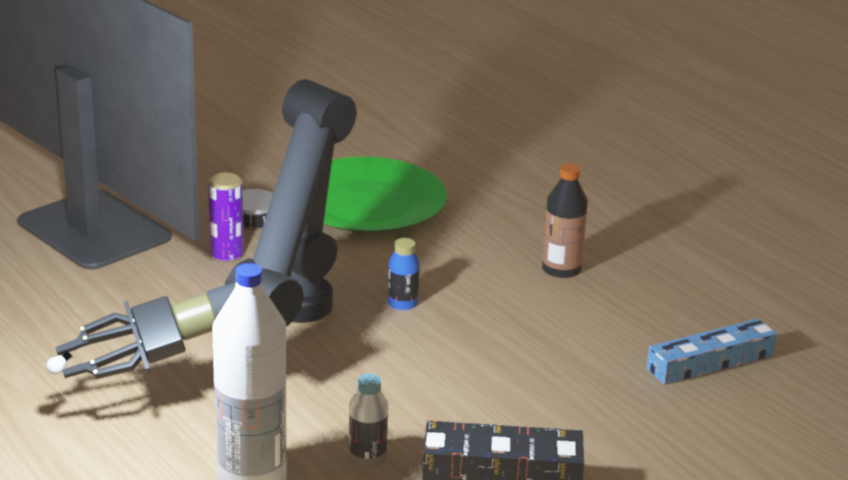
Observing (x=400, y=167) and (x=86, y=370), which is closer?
(x=86, y=370)

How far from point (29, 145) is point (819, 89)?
1.522 m

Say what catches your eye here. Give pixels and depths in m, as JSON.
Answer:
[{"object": "monitor", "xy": [104, 120], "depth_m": 2.580}, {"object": "box", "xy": [501, 452], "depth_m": 2.118}]

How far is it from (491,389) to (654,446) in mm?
247

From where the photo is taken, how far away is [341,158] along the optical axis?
2938 mm

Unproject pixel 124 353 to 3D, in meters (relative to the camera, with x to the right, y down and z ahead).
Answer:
(-0.392, 0.148, 2.208)

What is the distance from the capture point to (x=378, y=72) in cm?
332.4

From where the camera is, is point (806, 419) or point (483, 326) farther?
point (483, 326)

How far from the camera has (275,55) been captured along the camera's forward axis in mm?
3380

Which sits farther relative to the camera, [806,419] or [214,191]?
[214,191]

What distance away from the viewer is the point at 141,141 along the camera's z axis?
8.268 feet

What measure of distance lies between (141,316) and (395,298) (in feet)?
1.491

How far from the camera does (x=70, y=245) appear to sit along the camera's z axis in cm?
265.5

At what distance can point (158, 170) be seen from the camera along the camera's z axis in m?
2.511

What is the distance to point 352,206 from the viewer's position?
2.817 m

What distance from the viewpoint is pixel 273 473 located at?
2114 mm

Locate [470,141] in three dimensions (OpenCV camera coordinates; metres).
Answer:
(0.084, -0.179, 3.063)

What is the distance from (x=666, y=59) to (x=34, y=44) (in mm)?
1351
